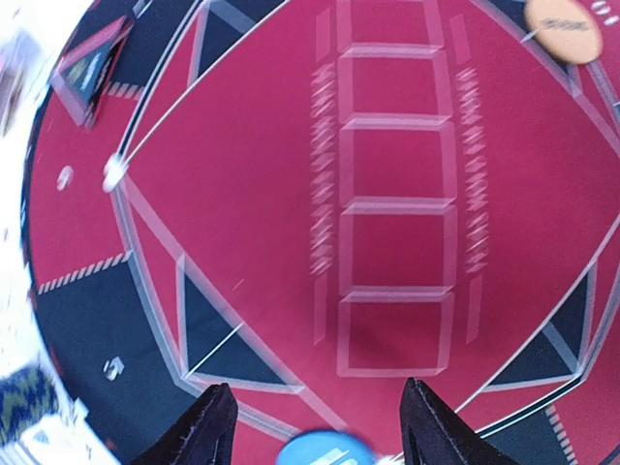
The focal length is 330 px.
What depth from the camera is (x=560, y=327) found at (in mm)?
124

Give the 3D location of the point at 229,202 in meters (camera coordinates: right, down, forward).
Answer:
(-0.037, -0.012, 0.145)

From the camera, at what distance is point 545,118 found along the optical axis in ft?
0.418

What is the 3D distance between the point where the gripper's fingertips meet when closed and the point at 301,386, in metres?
0.050

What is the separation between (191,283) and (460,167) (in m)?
0.133

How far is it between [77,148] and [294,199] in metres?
0.139

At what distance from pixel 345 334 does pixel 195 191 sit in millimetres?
94

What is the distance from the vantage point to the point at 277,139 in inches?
5.64

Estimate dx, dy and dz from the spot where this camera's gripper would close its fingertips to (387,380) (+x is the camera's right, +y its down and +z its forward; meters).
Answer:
(0.032, 0.014, 0.041)

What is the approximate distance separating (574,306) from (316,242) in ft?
0.432

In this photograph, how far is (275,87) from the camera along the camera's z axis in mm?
144

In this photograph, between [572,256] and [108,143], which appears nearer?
[572,256]

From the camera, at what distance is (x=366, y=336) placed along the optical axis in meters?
0.136

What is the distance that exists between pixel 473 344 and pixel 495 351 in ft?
0.041

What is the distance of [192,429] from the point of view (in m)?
0.065

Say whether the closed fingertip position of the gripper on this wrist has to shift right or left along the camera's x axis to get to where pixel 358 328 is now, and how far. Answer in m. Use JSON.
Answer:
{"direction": "right", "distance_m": 0.019}

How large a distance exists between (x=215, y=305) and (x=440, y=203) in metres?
0.110

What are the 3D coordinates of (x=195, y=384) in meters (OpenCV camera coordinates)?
(-0.058, 0.076, 0.146)

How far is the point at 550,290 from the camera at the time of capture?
0.412ft

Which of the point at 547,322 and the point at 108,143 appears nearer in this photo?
the point at 547,322

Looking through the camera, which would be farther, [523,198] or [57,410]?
[57,410]

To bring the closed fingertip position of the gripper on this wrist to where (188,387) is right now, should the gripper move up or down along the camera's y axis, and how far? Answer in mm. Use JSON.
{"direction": "down", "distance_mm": 27}

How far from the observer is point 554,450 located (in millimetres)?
120

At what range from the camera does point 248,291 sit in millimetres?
143

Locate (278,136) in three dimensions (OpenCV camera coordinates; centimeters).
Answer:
(-1.5, -4.2, 14.3)
